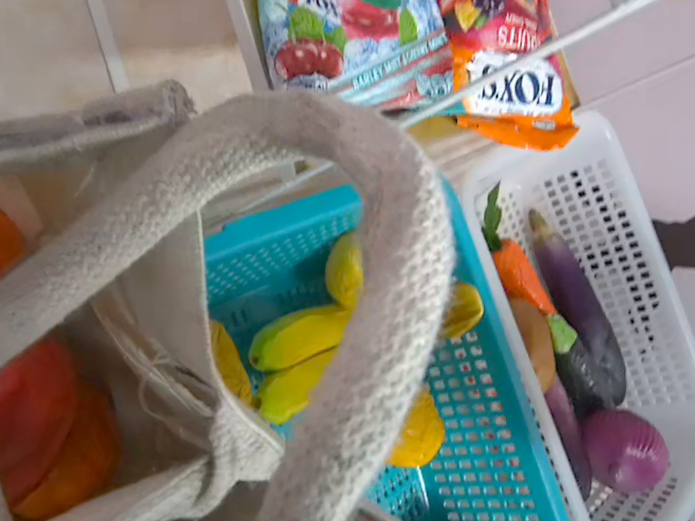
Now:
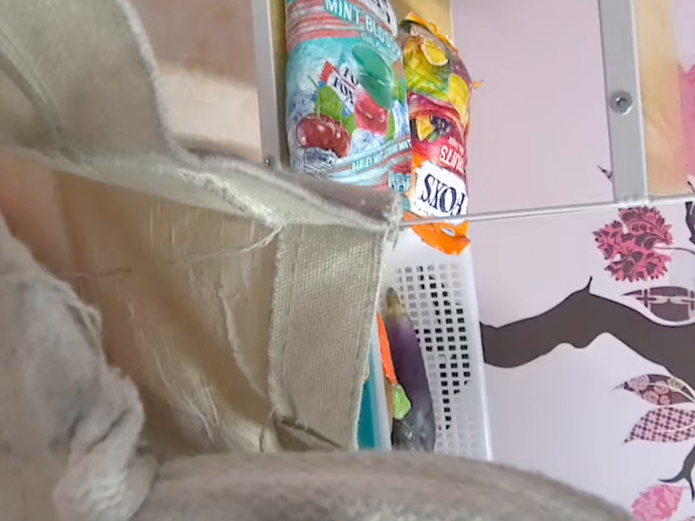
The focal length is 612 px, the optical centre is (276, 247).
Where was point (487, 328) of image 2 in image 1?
[667, 226]
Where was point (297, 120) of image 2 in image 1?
[274, 54]
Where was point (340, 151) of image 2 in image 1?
[330, 71]
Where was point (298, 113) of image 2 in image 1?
[274, 46]
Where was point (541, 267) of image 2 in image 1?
out of view
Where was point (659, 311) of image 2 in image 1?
out of view
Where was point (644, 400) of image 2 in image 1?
out of view
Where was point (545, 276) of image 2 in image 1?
out of view
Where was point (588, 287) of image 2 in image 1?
out of view
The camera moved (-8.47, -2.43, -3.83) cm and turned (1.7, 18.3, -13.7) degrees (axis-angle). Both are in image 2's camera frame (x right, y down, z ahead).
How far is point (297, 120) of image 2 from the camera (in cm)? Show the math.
Same point in image 1: (274, 54)
Lens distortion: small, but non-square pixels can throw off triangulation
Depth ≈ 32.3 cm
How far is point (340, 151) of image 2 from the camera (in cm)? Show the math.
Same point in image 1: (330, 71)
Lens distortion: small, but non-square pixels can throw off triangulation
Depth ≈ 33.1 cm
